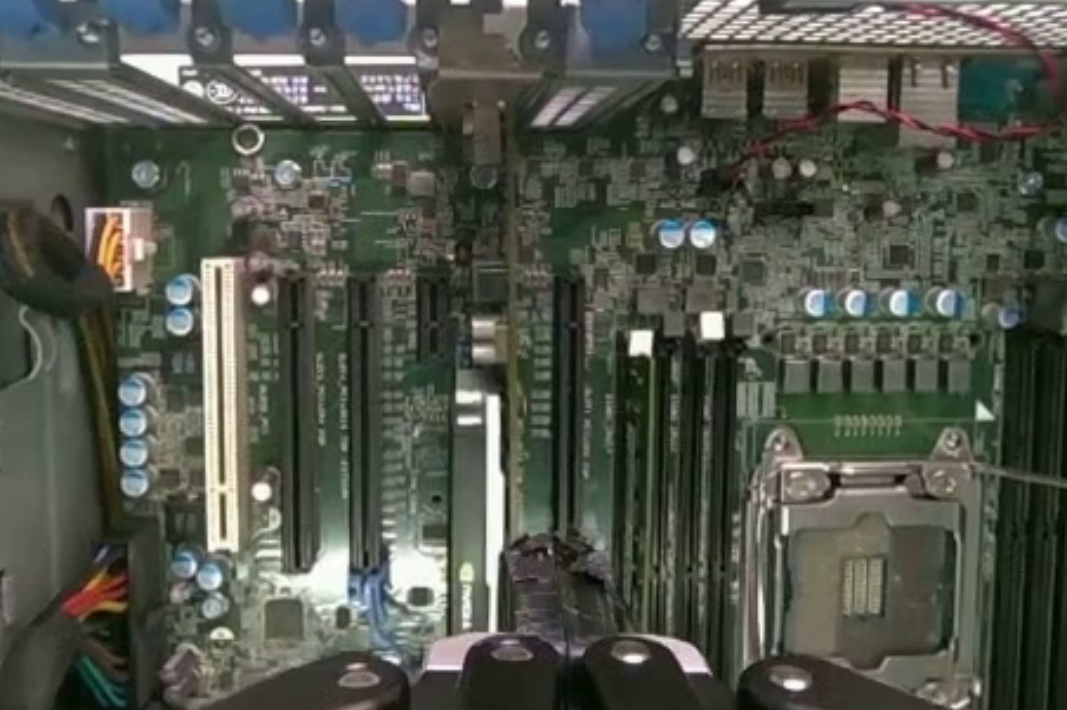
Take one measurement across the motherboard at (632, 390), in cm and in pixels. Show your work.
Physical size ≈ 27.2 cm
Opposite edges: (121, 384), (1004, 395)
Size in the image = √((1004 − 121)² + (395 − 384)²) = 883 px
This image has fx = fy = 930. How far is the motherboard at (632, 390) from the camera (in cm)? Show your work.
Depth = focal length × physical size / size in the image = 930 × 27.2 / 883 = 28.6 cm
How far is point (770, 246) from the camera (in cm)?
28.6
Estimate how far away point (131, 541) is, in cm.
26.1
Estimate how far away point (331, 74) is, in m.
0.182
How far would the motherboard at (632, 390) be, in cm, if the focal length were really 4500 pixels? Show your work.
Depth = focal length × physical size / size in the image = 4500 × 27.2 / 883 = 138.6 cm
